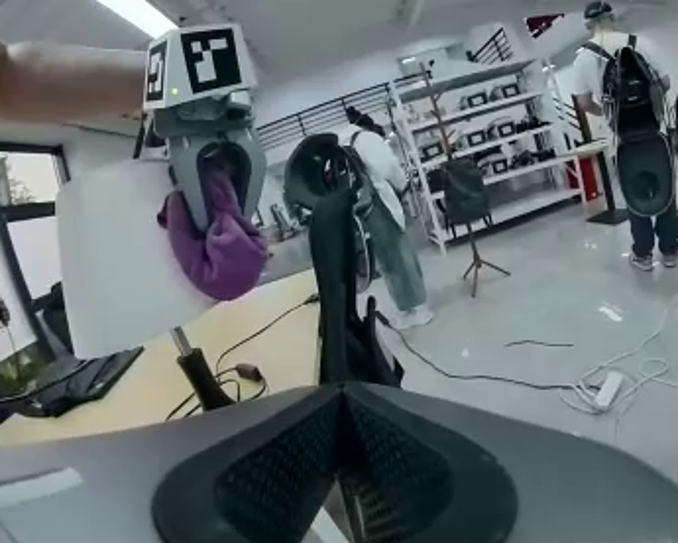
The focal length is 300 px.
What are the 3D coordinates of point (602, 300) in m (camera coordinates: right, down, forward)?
(1.491, 0.197, 1.365)

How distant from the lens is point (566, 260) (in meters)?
1.94

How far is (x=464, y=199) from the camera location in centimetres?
186.1

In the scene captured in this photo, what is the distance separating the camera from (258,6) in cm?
203.9

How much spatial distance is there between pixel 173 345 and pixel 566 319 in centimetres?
181.6

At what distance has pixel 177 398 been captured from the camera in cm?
51.8

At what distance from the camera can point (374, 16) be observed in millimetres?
2783

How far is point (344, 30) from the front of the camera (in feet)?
9.68

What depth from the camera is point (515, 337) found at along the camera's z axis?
4.763 ft

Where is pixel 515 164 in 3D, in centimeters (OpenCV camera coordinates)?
(218.1, -128.0, 317.2)

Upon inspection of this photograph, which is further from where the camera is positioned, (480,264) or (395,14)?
(395,14)

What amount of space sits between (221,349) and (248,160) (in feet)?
1.78

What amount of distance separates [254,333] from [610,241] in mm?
2689

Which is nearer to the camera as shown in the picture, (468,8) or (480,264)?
(480,264)

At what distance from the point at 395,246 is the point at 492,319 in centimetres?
74.3

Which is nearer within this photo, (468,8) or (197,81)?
(197,81)

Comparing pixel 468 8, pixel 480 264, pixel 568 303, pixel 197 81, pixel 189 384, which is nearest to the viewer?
pixel 197 81

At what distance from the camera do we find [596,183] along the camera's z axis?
2868mm

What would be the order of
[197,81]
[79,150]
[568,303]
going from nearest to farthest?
[197,81] < [568,303] < [79,150]

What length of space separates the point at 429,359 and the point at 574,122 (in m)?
5.98

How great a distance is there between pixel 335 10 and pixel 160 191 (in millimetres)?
3471

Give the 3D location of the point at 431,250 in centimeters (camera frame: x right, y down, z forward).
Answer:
(108.8, -23.3, 340.0)

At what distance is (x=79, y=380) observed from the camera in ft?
2.03
